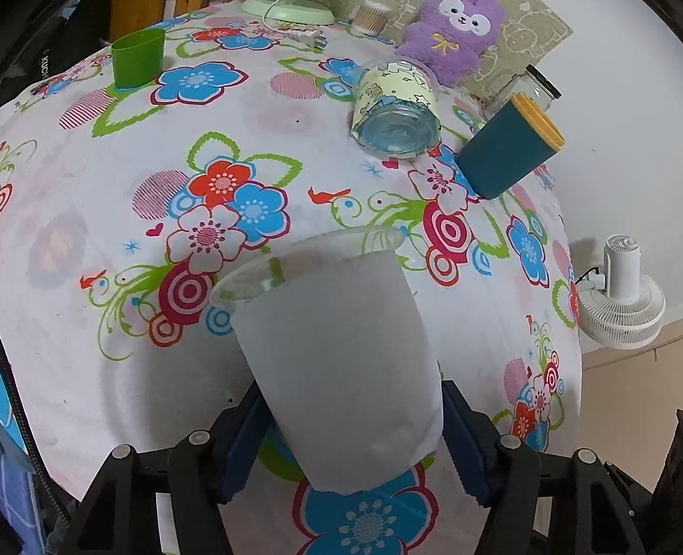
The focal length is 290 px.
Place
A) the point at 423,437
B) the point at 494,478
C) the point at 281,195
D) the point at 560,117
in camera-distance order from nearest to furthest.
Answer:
the point at 494,478
the point at 423,437
the point at 281,195
the point at 560,117

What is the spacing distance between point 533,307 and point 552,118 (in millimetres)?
492

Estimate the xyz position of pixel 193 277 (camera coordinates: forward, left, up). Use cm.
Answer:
(12.7, 7.2, 0.1)

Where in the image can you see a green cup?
(138, 60)

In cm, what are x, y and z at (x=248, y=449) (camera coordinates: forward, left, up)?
(7.5, 3.0, -5.3)

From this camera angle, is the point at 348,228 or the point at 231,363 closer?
the point at 231,363

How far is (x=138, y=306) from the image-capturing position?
4.36 inches

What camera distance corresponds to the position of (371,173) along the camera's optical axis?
204 millimetres

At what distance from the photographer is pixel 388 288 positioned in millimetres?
85

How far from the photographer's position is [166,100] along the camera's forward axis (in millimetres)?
167

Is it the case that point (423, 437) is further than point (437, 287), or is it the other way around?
point (437, 287)

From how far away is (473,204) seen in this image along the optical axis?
24.4 centimetres

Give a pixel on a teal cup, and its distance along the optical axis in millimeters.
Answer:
(508, 149), 207 millimeters

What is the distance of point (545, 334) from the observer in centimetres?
21.7

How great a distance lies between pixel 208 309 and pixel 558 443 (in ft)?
0.980

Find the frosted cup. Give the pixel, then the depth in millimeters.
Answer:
(336, 354), 76 millimeters

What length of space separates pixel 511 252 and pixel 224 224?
245mm

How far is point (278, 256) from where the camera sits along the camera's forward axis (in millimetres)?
145

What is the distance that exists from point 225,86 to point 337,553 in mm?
334

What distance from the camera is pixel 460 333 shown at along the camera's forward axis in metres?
0.175
